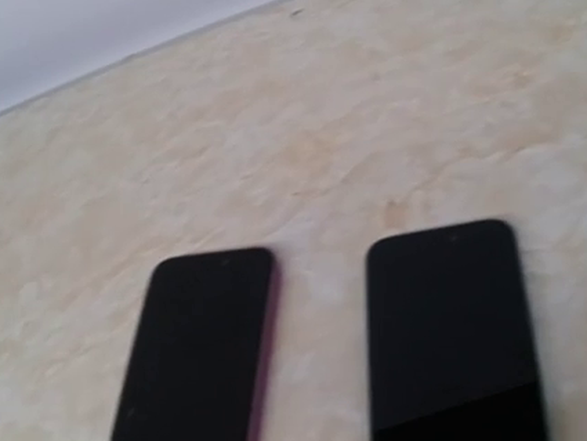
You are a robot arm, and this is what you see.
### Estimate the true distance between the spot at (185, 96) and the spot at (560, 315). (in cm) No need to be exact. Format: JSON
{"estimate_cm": 30}

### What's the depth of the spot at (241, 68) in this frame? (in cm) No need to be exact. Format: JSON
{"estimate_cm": 48}

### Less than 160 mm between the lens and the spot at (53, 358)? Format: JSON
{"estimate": false}

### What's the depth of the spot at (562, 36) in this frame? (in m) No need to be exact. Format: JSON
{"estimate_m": 0.40}

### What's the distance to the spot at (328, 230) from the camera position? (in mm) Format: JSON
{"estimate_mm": 361}

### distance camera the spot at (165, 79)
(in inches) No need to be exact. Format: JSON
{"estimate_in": 20}

